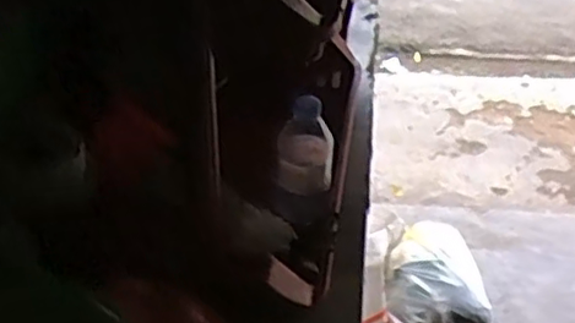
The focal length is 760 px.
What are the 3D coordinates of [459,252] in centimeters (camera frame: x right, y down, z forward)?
(45.3, 24.1, 200.3)

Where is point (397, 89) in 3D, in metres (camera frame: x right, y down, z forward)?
(0.412, -0.267, 2.827)

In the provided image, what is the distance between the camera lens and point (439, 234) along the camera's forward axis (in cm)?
201.0

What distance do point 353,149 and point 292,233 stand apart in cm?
19.1

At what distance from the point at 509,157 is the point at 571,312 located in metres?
0.704

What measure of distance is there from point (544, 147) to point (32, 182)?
6.935 ft

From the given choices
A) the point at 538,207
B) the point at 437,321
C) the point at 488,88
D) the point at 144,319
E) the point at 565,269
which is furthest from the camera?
the point at 488,88

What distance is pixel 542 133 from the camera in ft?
8.455

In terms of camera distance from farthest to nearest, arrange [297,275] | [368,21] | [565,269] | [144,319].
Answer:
[565,269] > [368,21] > [297,275] > [144,319]

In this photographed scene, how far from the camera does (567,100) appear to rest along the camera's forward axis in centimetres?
280.3

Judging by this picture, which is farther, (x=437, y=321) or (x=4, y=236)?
(x=437, y=321)

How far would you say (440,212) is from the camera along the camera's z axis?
217.3 cm

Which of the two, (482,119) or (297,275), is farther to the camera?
(482,119)

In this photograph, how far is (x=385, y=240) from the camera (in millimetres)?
1742

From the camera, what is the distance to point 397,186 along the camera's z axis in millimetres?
2360

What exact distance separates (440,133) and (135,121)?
73.23 inches

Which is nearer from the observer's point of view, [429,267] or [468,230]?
[429,267]

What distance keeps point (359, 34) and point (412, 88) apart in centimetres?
167.6

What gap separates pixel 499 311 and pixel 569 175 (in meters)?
0.714

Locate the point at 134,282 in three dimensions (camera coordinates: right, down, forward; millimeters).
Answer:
(-123, 97, 617)

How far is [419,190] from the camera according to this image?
238.3cm

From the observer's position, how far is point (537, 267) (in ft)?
6.583

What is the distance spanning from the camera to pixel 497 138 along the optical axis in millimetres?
2552
